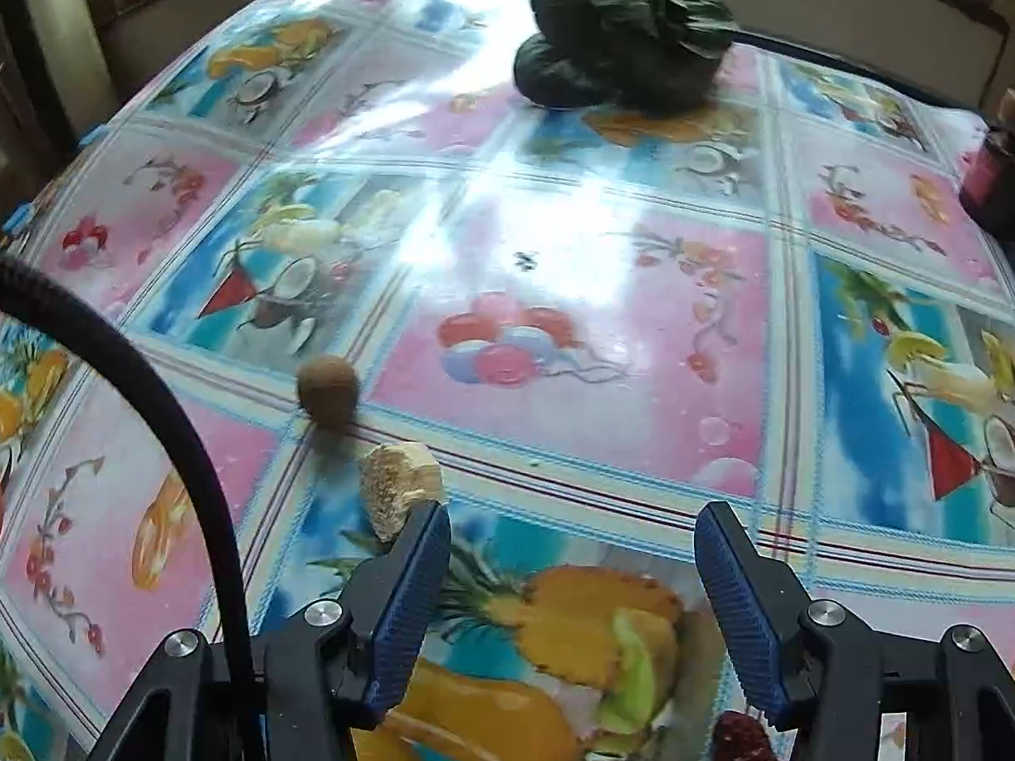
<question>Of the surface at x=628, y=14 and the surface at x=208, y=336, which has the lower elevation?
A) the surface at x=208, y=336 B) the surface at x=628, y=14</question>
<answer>A) the surface at x=208, y=336</answer>
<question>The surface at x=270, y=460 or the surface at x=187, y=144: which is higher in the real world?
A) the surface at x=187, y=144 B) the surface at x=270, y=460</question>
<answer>A) the surface at x=187, y=144</answer>
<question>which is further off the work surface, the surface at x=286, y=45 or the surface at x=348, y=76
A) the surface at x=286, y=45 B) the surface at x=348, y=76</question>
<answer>A) the surface at x=286, y=45</answer>
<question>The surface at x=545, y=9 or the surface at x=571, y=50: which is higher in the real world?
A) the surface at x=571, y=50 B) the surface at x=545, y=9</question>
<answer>B) the surface at x=545, y=9</answer>
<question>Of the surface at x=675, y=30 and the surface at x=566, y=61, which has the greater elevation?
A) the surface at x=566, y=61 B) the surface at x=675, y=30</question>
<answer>B) the surface at x=675, y=30</answer>
